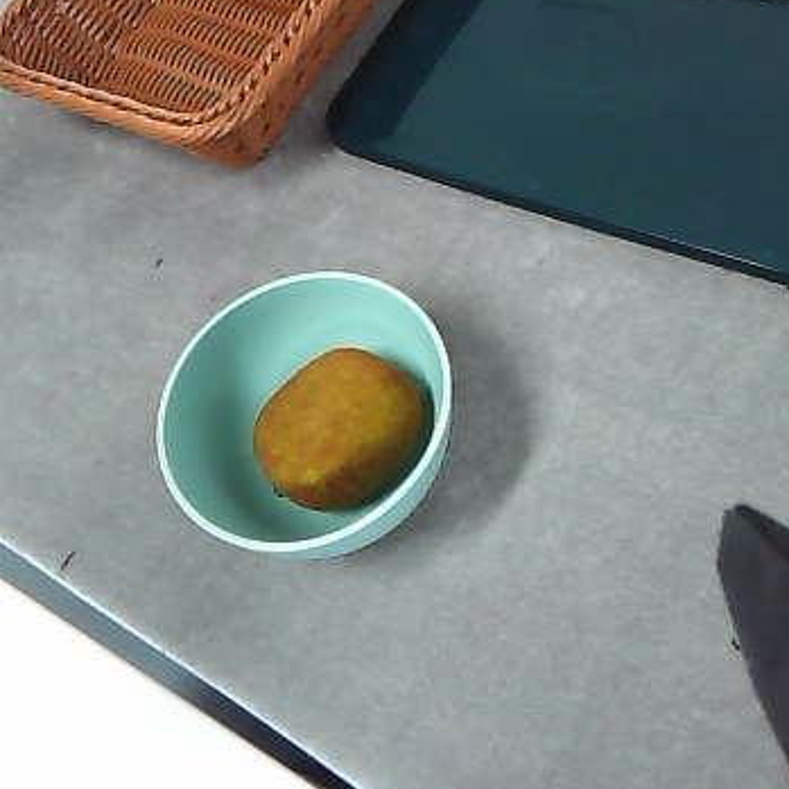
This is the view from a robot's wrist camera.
Question: How far off is the mint-green bowl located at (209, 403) from the hand's fingertips? In centimeters, please. Roughly is fine. Say it as you would aloud.
Answer: Thirty-one centimetres

Question: How far off is the plate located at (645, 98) from the hand's fingertips? In centimeters, please. Roughly is fine. Say it as you would aloud.
Answer: Forty-one centimetres

Question: How far off is the brownish-orange fruit from the hand's fingertips? In centimeters, please. Roughly is fine. Say it as you would aloud.
Answer: Twenty-seven centimetres

